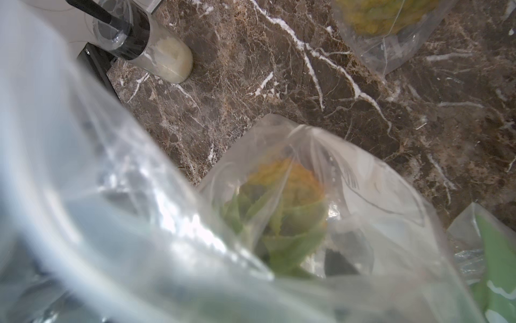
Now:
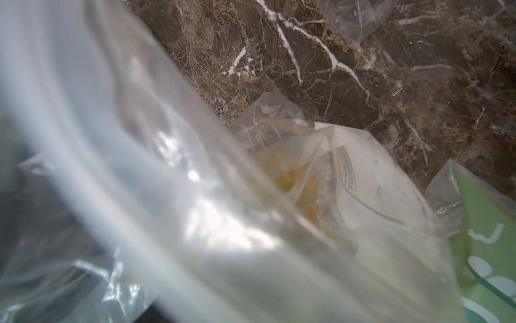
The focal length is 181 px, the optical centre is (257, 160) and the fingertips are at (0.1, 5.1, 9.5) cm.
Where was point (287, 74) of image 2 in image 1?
[310, 99]
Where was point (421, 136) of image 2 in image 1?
[444, 173]
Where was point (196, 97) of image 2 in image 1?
[224, 113]
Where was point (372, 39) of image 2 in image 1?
[398, 73]
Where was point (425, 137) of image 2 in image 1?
[449, 175]
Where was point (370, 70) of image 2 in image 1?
[394, 102]
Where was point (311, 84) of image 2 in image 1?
[333, 110]
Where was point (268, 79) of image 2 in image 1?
[292, 102]
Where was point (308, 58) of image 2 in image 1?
[331, 86]
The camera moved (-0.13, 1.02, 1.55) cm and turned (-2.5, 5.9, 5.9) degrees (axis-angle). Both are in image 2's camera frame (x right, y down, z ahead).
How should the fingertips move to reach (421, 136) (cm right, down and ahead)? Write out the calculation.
Same point in image 1: (444, 173)
Lens distortion: small
Without the rotation = (444, 173) rotated by (2.5, -5.9, -5.9) degrees = (409, 148)
Shift in x = 409 - 421 = -12 px
Pixels from centre = 409 - 257 = 152 px
Depth = (focal length * move right - pixels from centre * move ahead) / shift = (181 * (-0.13) - 152 * 1.55) / (-12) = (-23.53 - 235.6) / (-12) = -259.13 / (-12) = 21.6 cm
Right of the camera ~ 19.7 cm
Down from the camera ~ -2.6 cm
Offset = (right, down, depth) - fingertips = (19.7, -2.6, 21.6) - (0.1, 5.1, 9.5) = (19.6, -7.7, 12.1) cm
Would the fingertips close on that exact spot? no
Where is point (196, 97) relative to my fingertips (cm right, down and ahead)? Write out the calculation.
Same point in image 1: (224, 113)
Lens distortion: small, but non-square pixels can throw off triangulation
Depth by eye ~ 26.7 cm
Right of the camera ~ -8.9 cm
Down from the camera ~ -8.7 cm
Offset = (right, down, depth) - fingertips = (-8.9, -8.7, 26.7) - (0.1, 5.1, 9.5) = (-9.0, -13.8, 17.2) cm
Would the fingertips close on that exact spot? no
